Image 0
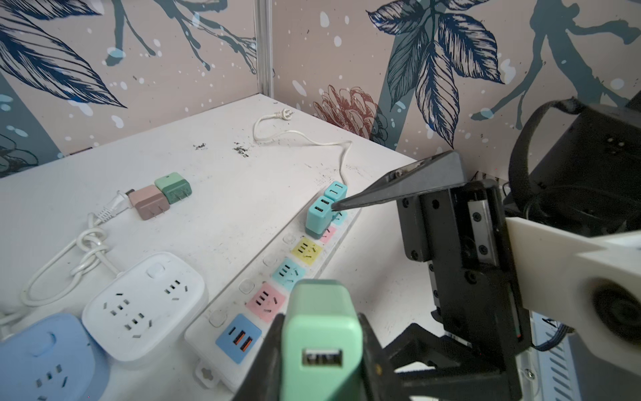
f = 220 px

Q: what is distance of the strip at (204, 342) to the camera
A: 23cm
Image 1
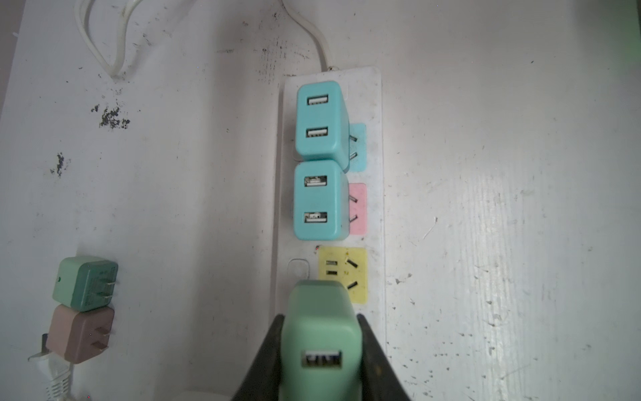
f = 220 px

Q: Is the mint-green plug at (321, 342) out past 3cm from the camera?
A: yep
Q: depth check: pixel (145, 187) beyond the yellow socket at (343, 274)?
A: yep
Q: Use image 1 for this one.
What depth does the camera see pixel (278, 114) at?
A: 22cm
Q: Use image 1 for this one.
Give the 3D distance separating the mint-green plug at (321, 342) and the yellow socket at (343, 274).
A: 9cm
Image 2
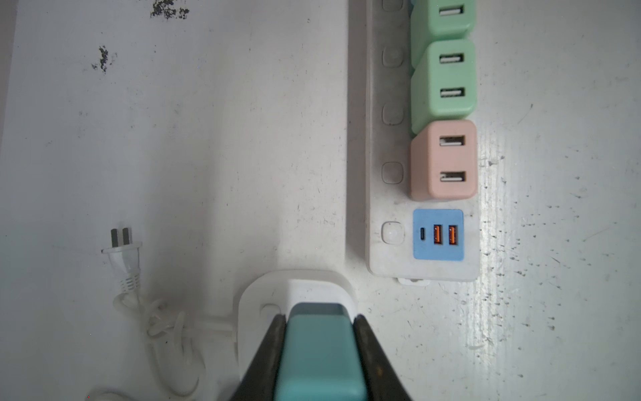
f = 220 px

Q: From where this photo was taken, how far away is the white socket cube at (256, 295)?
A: 18cm
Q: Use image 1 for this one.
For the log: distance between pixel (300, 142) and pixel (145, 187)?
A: 22cm
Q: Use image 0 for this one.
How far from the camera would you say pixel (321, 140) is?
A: 61cm
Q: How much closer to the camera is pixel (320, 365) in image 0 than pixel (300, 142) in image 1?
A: 5cm
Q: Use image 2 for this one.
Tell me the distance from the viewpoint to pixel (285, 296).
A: 18cm
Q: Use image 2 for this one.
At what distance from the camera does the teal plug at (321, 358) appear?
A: 7cm
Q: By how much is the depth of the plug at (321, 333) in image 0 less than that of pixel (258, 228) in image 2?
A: 15cm
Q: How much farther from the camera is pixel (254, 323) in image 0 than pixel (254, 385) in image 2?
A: 18cm
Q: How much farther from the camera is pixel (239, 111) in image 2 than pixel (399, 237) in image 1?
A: 5cm
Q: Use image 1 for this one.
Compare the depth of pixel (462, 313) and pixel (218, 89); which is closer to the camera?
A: pixel (462, 313)
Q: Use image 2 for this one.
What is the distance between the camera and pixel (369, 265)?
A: 17cm
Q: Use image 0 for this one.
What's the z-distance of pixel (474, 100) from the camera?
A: 51cm
